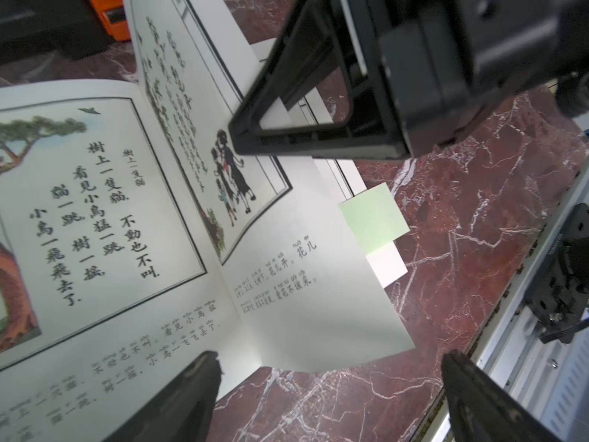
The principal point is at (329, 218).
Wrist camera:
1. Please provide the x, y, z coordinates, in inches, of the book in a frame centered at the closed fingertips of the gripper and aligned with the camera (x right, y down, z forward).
(-5.5, -1.1, 4.3)
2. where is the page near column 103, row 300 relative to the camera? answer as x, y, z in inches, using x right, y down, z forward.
(-6.7, 2.2, 7.3)
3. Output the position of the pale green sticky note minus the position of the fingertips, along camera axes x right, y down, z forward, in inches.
(2.0, -1.9, 7.1)
